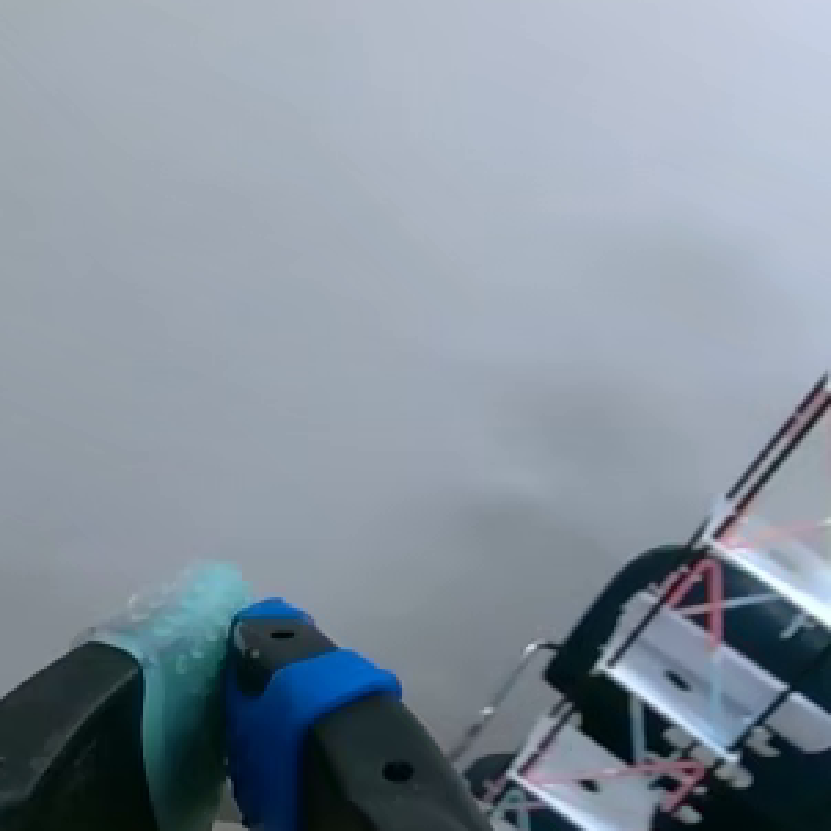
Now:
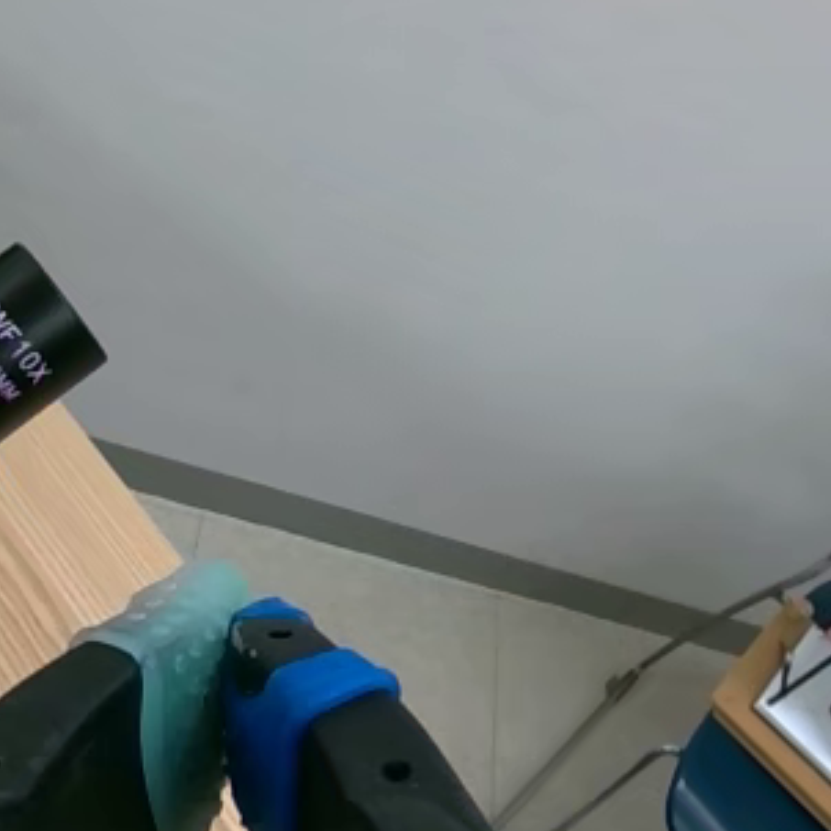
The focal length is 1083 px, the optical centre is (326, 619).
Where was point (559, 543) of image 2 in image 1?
hidden
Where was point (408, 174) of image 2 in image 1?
[52, 441]
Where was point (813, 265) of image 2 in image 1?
[407, 492]
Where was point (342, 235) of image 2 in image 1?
out of view
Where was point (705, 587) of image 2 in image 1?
hidden
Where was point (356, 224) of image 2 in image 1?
[9, 487]
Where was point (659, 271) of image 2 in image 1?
[283, 507]
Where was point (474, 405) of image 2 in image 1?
hidden
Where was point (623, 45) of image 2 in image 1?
[219, 328]
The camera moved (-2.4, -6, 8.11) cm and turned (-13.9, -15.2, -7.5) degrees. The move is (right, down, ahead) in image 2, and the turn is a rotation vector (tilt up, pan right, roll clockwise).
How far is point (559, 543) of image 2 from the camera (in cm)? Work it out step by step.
Match in image 1: hidden, so can't triangulate
Depth ≈ 148.7 cm
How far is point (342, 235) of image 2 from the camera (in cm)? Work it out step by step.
Match in image 1: out of view, so can't triangulate
Depth ≈ 107.4 cm
